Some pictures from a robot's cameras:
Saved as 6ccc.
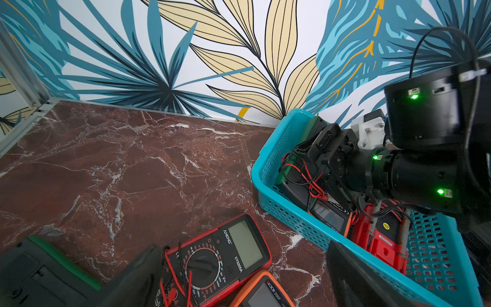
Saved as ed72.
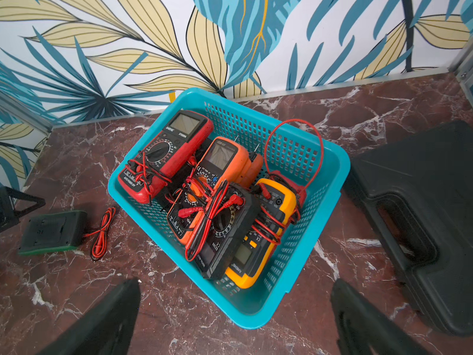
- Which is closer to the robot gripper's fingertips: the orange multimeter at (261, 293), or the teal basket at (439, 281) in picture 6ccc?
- The orange multimeter.
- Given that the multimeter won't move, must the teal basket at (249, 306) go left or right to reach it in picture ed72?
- Left.
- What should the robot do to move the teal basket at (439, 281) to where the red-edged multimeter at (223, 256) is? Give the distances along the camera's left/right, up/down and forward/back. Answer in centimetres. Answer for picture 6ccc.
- Left: 33.7 centimetres, up: 4.3 centimetres, back: 0.9 centimetres.
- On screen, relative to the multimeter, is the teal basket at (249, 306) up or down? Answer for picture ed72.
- Down.
